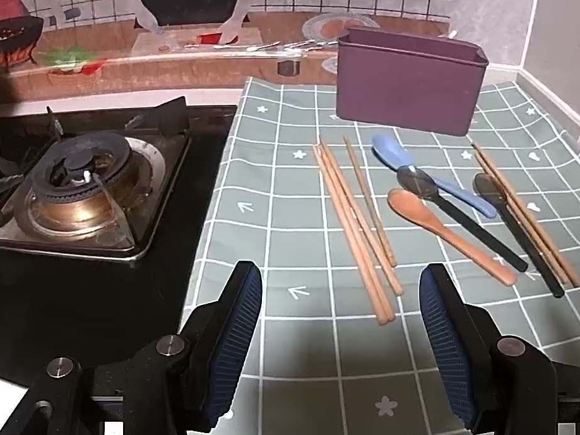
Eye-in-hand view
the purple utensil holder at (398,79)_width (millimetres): 176
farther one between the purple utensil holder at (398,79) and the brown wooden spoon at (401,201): purple utensil holder
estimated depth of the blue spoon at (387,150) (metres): 0.420
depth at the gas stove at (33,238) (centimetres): 27.3
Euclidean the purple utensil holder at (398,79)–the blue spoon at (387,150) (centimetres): 10.1
